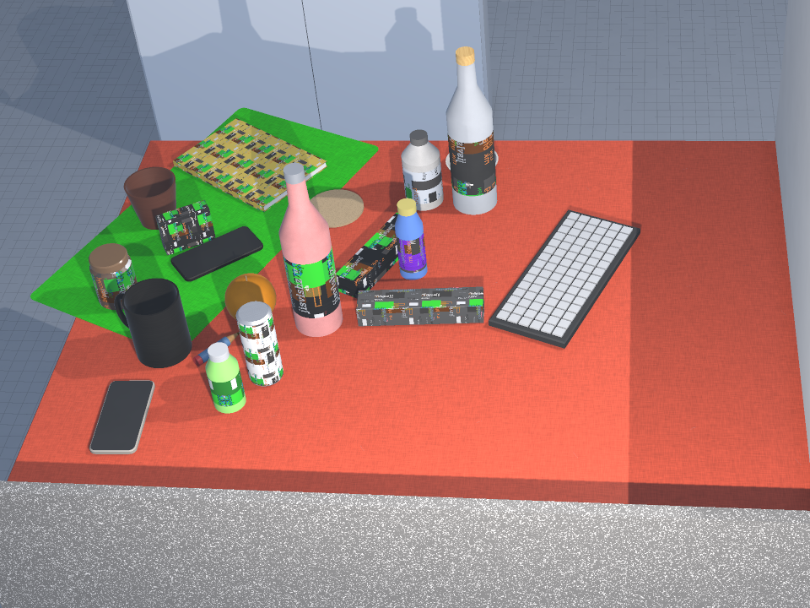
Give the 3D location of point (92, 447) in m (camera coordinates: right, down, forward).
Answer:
(-0.461, 0.212, 2.167)

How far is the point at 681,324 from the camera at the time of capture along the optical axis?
2266 millimetres

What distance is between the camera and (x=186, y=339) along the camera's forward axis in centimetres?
229.6

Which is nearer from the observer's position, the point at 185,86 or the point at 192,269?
the point at 192,269

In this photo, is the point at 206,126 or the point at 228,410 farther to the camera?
the point at 206,126

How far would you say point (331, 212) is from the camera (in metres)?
2.54

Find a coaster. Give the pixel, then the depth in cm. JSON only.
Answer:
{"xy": [338, 207], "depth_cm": 255.1}

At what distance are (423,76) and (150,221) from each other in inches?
50.08

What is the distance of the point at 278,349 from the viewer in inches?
87.30

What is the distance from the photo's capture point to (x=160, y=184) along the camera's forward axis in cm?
257.2

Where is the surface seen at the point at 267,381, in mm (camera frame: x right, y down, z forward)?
(-208, 117, 2232)

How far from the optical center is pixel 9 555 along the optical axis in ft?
6.79

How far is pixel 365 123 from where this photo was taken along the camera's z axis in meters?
3.74

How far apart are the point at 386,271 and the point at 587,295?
337mm

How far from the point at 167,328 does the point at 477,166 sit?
58.7 centimetres

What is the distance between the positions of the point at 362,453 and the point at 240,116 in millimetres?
916

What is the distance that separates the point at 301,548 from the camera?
1.98 m

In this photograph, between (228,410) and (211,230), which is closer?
(228,410)

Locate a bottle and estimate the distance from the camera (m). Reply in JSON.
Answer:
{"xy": [309, 260], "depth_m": 2.212}
